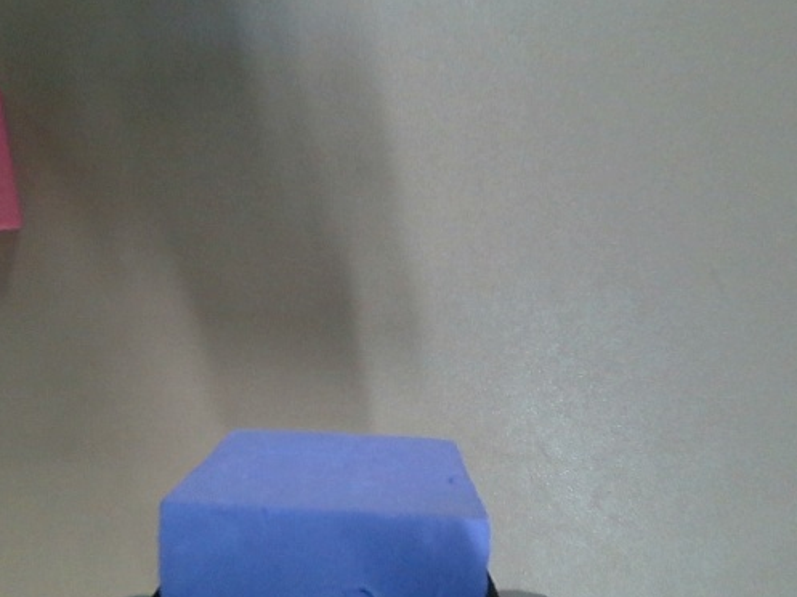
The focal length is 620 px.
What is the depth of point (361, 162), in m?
0.26
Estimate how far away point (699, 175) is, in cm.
25.1
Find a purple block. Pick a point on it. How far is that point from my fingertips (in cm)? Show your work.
Where the fingertips would meet: at (335, 552), depth ≈ 16.4 cm
Purple block: at (324, 557), depth ≈ 10.5 cm
Ahead = object depth − fingertip depth = 10.5 − 16.4 = -5.9 cm
Right of the fingertips ≈ 0.2 cm
Down from the fingertips ≈ -2.1 cm
Distance = √(ahead² + right² + down²) = √((-5.9)² + 0.2² + (-2.1)²) = 6.3 cm
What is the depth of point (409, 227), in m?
0.26
